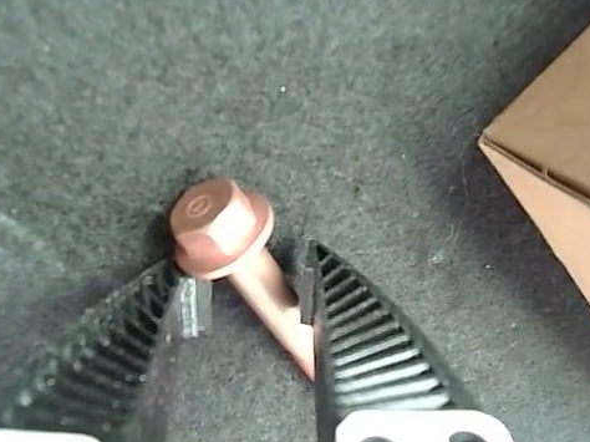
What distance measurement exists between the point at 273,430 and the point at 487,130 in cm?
8.8

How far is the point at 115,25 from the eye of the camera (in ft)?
0.31

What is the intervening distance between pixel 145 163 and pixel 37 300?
0.04 meters

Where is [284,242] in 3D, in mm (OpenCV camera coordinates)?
(-2, 5, 125)

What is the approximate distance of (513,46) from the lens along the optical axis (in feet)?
0.40

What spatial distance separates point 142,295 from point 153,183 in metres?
0.02

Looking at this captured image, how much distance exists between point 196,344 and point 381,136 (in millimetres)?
61

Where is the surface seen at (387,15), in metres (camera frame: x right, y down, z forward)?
(0.018, -0.040, 0.110)

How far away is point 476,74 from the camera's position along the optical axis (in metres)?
0.12

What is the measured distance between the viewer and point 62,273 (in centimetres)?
10.9

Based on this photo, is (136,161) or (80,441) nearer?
(80,441)

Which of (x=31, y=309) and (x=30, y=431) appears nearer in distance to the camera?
(x=30, y=431)

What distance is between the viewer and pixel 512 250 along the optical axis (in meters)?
0.15

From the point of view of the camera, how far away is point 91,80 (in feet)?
0.32

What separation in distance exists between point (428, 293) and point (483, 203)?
0.03 m

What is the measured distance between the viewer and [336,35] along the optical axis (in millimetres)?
108

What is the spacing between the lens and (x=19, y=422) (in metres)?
0.08

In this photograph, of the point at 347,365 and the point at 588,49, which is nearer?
the point at 347,365

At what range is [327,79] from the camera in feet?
0.37

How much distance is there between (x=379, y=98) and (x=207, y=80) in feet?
0.12

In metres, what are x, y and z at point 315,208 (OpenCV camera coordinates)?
(0.004, -0.003, 0.123)
